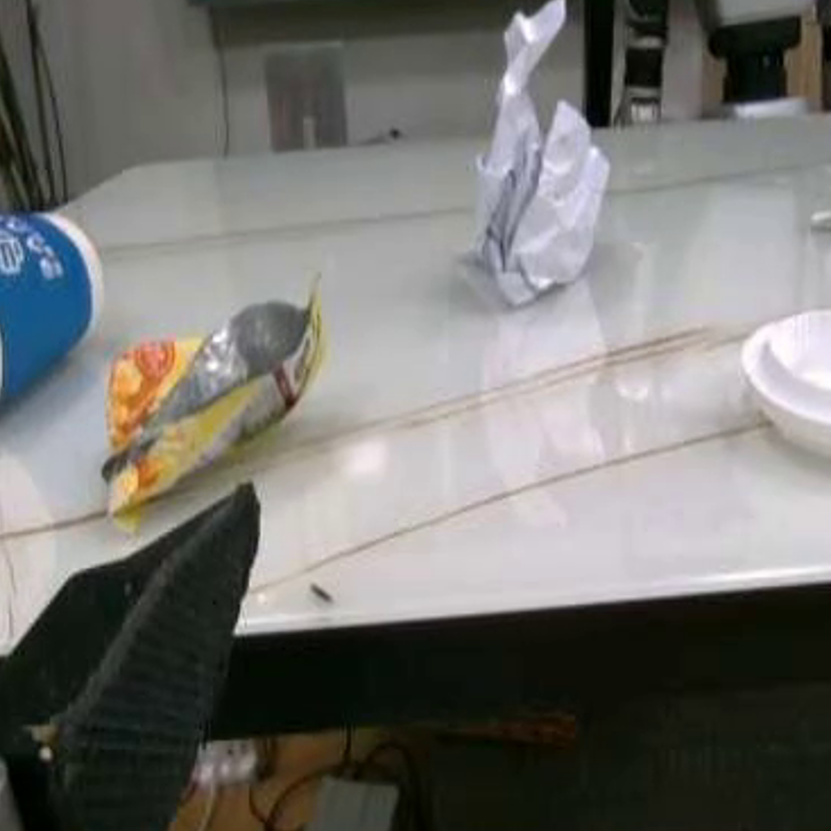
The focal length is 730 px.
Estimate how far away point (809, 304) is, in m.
0.42
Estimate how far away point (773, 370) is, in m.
0.31
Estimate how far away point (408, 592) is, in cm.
24.2
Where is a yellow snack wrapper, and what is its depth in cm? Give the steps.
Location: (189, 399)
Endpoints: (110, 441), (320, 320)
Size in the image = sqrt((320 - 110)^2 + (441 - 320)^2) = 242 px
True size ≈ 9.4 cm
Distance from the camera = focal length * true size / size in the image = 730 * 9.4 / 242 = 28.4 cm
